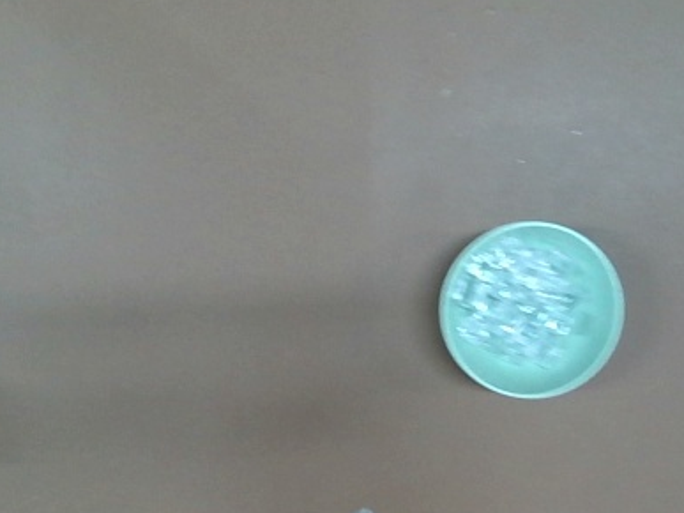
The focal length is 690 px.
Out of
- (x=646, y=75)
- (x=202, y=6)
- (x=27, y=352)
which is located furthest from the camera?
(x=27, y=352)

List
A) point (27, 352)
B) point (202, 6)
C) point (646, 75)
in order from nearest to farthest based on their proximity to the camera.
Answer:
point (646, 75), point (202, 6), point (27, 352)

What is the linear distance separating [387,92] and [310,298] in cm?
17.9

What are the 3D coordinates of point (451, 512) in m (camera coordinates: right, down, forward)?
(0.096, 0.224, 0.577)

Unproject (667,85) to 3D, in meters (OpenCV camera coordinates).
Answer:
(0.256, -0.134, 0.533)

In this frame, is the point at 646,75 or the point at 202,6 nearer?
the point at 646,75

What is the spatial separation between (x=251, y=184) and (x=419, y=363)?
0.205 m

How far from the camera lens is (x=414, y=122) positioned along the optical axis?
22.12 inches

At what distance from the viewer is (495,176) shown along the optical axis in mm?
556

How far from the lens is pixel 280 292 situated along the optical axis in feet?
1.920

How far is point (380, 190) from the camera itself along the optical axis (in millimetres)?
569

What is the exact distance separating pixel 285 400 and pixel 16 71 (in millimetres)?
354

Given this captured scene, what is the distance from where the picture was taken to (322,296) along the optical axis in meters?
0.581

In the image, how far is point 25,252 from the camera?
0.613 metres

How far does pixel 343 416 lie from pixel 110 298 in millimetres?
226

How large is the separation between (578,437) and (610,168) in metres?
0.225

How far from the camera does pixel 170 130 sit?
0.589 metres

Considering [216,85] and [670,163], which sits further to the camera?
[216,85]

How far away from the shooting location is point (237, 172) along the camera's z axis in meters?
0.584

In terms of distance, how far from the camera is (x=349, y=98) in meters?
0.568

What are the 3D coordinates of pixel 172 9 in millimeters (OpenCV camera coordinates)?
(-135, -197, 582)

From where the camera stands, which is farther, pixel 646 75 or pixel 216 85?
pixel 216 85

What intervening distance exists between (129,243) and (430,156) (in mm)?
264
